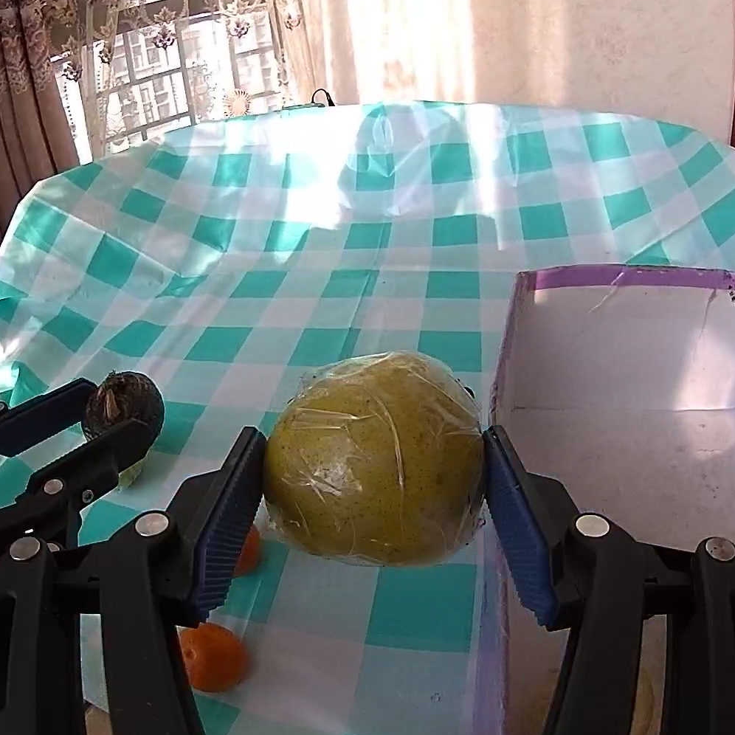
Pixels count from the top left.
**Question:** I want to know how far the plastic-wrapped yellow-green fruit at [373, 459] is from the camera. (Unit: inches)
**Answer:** I'd estimate 3.9 in.

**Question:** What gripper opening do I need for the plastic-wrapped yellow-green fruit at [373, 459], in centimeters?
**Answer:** roughly 5.3 cm

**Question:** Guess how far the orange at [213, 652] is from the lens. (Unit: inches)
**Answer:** Around 6.8 in.

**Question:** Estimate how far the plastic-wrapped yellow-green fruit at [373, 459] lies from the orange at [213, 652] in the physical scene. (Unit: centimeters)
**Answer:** It comes to 17.3 cm.

